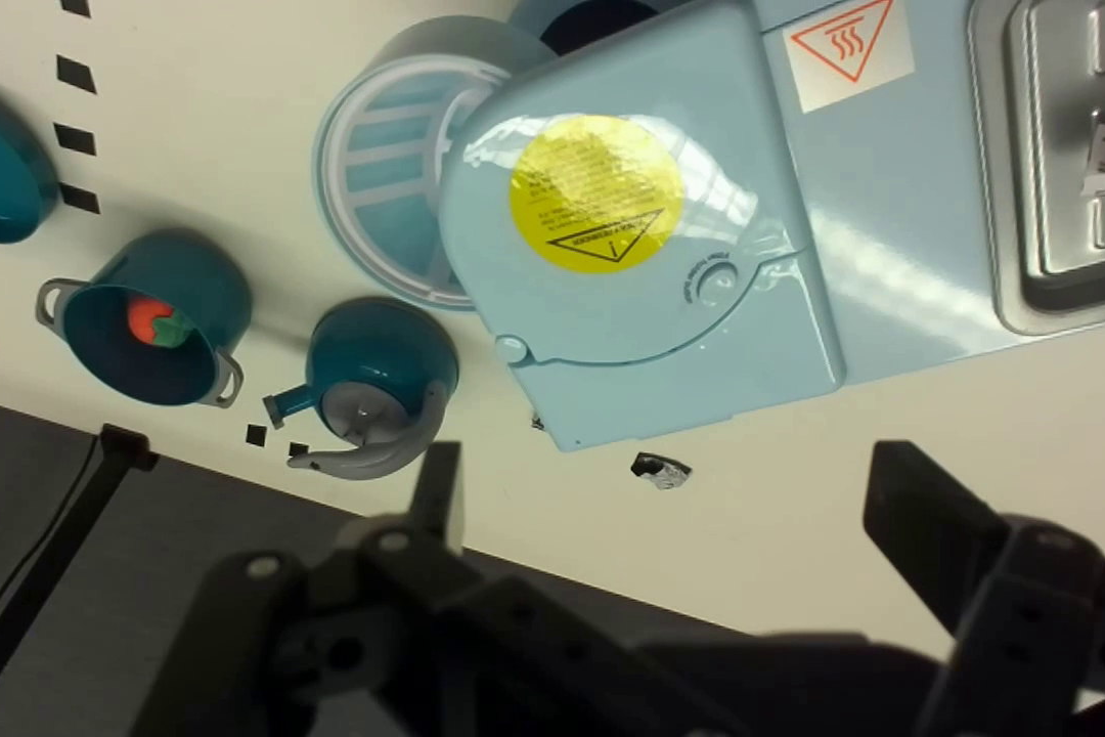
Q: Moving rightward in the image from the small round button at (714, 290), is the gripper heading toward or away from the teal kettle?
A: away from
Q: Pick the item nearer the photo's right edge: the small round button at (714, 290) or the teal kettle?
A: the small round button
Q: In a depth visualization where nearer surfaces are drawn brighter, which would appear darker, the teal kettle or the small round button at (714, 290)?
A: the teal kettle
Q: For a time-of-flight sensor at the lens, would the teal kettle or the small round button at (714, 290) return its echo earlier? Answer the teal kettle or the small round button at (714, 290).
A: the small round button
